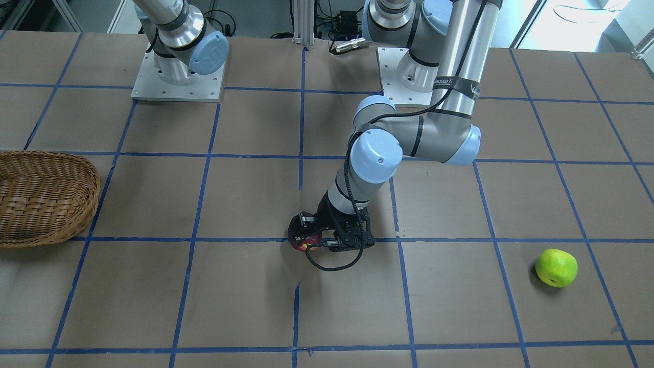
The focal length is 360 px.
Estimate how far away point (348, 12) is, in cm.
230.0
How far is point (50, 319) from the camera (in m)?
0.740
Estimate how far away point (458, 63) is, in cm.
58.8
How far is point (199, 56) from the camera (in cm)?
85.3
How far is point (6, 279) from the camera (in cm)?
76.9
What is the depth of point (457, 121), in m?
0.604
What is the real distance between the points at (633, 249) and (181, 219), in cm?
111.2
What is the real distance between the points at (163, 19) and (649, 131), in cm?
137.9
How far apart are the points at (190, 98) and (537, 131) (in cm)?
102.7
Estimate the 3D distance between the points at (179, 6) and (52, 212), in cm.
56.0
